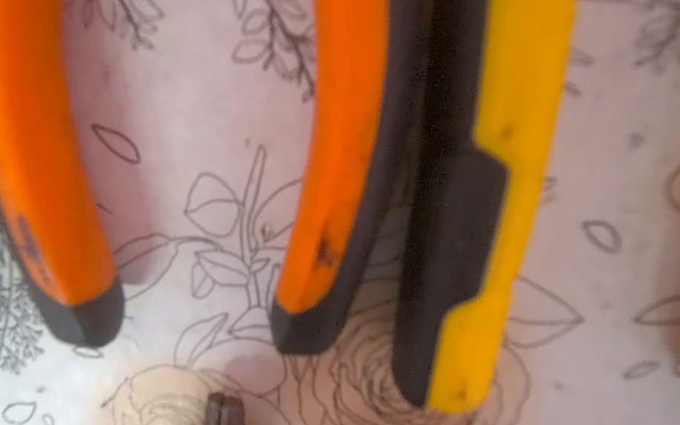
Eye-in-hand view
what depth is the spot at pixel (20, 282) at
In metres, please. 0.079 metres
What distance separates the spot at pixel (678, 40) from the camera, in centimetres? 7.5 centimetres
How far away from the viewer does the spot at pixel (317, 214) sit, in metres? 0.062 metres
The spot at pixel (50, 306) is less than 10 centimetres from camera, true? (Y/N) Y
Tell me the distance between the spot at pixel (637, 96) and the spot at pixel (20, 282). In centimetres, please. 9.6 centimetres
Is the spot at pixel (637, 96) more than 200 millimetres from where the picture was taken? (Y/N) N
